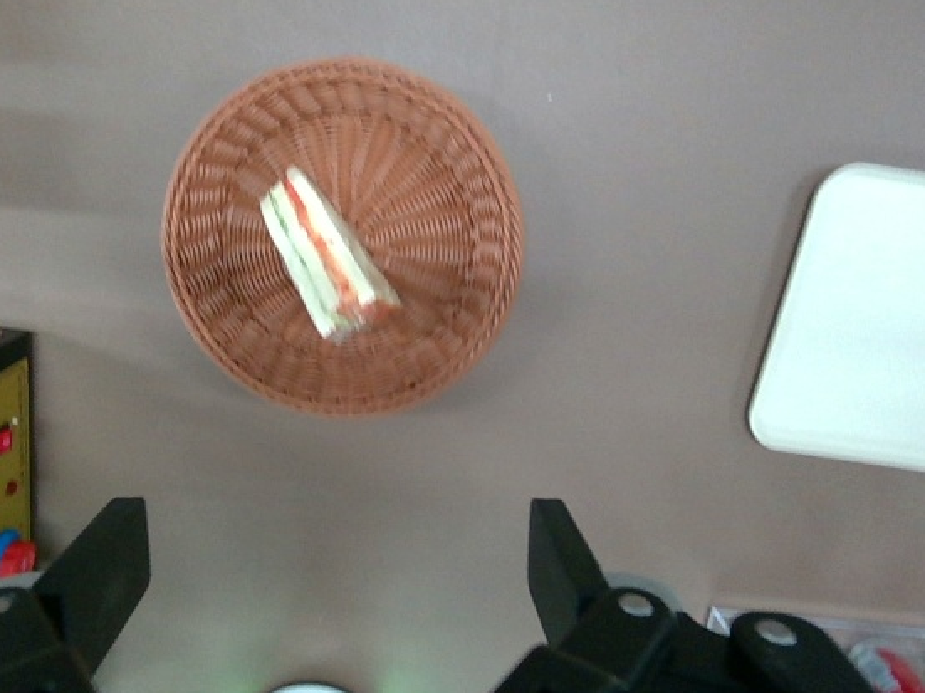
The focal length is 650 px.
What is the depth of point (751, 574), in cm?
65.6
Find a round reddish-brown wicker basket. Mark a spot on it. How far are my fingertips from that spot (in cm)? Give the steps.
Where the fingertips would meet: at (344, 509), depth ≈ 16.3 cm
Round reddish-brown wicker basket: at (397, 153), depth ≈ 54.9 cm
Forward = object depth − fingertip depth = 54.9 − 16.3 = 38.6 cm
Right of the fingertips ≈ 1.6 cm
Down from the fingertips ≈ -17.6 cm
Total distance = √(forward² + right² + down²) = √(38.6² + 1.6² + (-17.6)²) = 42.5 cm
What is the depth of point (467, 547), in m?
0.654
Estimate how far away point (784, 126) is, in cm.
55.2
